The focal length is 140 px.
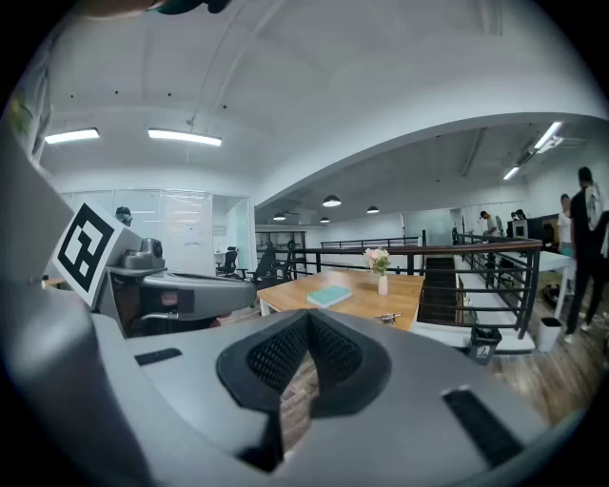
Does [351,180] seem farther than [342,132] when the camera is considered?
Yes

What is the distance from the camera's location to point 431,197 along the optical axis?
410.3 centimetres

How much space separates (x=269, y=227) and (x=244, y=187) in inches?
118.65

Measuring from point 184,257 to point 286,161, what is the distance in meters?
2.903

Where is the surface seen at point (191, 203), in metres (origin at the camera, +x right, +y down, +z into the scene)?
(-2.500, -0.781, 2.540)

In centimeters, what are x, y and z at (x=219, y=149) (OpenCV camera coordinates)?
(-193.0, -196.1, 253.1)

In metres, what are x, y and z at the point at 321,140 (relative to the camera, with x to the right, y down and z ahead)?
(0.210, -1.520, 1.929)

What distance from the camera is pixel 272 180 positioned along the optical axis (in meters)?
2.975

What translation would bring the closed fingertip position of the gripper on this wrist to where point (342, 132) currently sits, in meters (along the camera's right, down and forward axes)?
(0.479, -1.508, 1.547)

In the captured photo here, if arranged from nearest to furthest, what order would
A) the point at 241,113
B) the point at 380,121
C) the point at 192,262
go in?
1. the point at 380,121
2. the point at 241,113
3. the point at 192,262

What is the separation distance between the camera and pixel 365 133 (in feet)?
4.644

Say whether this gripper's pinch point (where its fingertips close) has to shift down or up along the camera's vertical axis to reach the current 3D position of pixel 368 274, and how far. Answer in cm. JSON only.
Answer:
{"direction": "down", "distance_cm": 29.4}

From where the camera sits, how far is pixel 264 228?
6100 mm

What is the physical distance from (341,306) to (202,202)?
3.419 meters

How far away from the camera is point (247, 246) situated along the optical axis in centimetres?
355.0

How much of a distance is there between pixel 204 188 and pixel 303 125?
8.189ft

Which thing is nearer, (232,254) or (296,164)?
(296,164)

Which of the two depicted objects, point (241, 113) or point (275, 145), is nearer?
point (241, 113)

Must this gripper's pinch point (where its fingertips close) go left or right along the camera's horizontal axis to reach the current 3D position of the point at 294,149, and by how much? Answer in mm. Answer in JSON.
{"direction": "left", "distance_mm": 235}

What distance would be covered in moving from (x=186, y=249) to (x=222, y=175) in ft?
6.200

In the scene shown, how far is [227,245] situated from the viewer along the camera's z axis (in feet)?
14.197

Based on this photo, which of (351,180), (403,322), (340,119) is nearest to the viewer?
(403,322)

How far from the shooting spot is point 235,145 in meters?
2.637

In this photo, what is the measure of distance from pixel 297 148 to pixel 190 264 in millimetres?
3189

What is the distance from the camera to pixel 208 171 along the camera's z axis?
2745mm

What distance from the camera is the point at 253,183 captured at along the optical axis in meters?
3.507

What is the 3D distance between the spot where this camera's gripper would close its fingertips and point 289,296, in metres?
0.900
